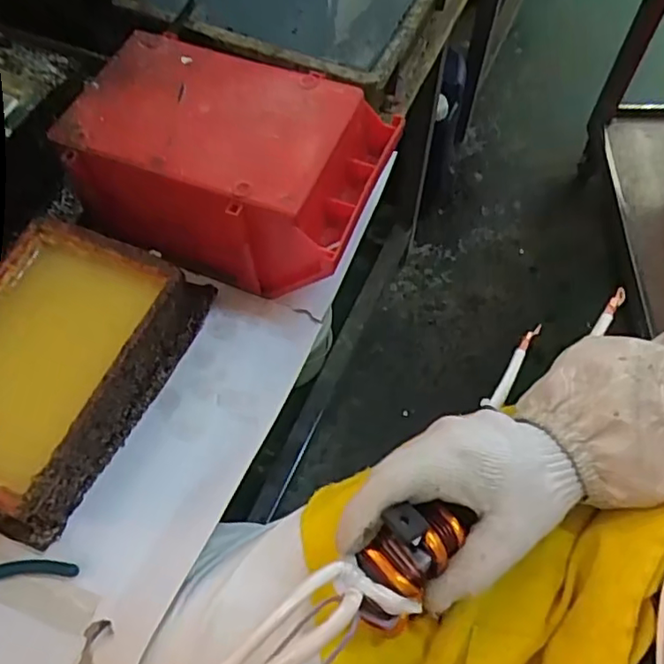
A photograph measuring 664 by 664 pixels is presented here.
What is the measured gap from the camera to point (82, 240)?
1.543 feet

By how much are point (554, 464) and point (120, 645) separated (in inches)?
11.29

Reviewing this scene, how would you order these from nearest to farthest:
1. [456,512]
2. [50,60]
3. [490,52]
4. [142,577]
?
1. [456,512]
2. [142,577]
3. [50,60]
4. [490,52]

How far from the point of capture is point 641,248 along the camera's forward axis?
1.346 meters

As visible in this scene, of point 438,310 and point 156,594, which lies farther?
point 438,310

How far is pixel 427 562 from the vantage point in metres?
0.319

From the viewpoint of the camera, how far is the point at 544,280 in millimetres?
1437

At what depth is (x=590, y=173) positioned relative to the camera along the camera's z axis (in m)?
1.512

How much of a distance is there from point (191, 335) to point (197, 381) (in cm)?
4.2

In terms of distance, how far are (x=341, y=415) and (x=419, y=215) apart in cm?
54.4

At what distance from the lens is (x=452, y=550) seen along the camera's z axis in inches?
12.79

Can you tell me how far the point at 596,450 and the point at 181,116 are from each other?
375mm

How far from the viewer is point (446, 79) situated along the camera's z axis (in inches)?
48.68

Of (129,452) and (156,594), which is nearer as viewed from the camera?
(156,594)

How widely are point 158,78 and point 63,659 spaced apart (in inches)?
16.81

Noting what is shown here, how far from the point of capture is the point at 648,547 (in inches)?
12.63

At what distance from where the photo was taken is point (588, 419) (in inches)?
13.43

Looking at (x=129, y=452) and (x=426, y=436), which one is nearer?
(x=426, y=436)

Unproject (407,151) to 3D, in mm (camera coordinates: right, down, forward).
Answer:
(171, -408, 1374)

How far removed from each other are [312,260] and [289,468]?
715 mm

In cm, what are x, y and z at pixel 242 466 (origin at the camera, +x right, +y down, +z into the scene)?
(-6.7, 10.0, 45.2)

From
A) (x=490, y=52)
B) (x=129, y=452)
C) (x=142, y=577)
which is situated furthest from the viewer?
(x=490, y=52)

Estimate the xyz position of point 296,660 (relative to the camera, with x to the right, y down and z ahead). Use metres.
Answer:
(-0.017, 0.159, 0.294)
